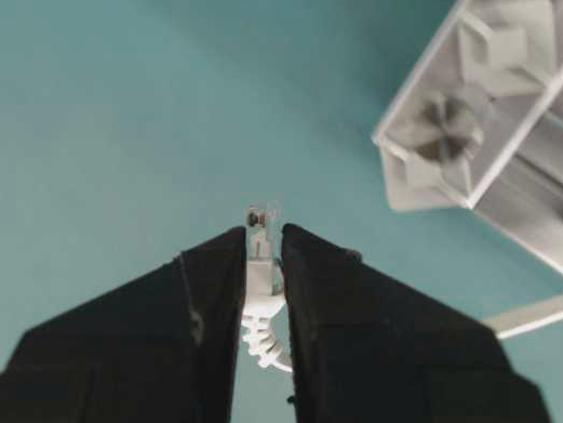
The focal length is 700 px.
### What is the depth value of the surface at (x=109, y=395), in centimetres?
about 7.3 centimetres

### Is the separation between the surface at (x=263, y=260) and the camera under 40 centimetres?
yes

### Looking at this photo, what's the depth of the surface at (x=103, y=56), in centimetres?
about 23.8 centimetres

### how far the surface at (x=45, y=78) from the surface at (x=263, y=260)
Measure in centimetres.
about 13.1 centimetres

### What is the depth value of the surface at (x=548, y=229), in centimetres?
about 16.9 centimetres

